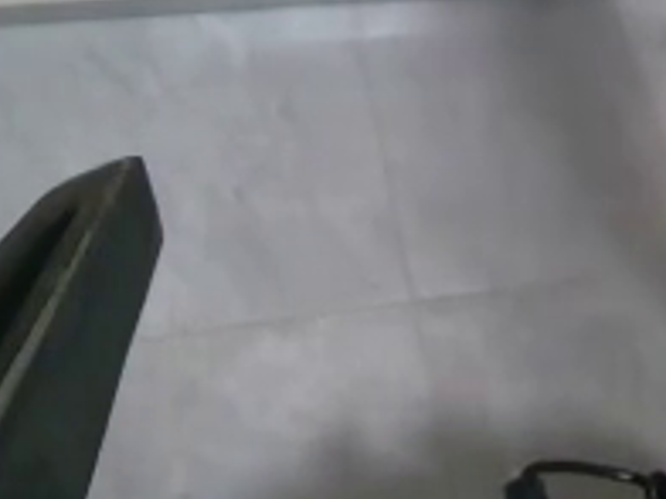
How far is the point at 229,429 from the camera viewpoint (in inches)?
31.20

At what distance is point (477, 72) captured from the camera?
919 millimetres

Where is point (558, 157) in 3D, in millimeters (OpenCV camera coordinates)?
(187, -77, 902)

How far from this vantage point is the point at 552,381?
83.0cm

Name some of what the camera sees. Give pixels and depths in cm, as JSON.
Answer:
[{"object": "floor", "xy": [426, 341], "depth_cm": 83.0}]

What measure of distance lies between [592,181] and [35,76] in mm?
440

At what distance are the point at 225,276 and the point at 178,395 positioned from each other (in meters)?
0.094

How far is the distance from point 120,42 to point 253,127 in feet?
0.394

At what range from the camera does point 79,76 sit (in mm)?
866

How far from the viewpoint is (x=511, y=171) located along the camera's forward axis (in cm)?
89.2

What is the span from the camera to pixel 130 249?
16.7cm

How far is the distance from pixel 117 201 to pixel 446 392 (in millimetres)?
676

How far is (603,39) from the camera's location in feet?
3.112

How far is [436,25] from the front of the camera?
36.64 inches

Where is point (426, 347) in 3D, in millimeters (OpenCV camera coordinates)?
(71, 73, 829)
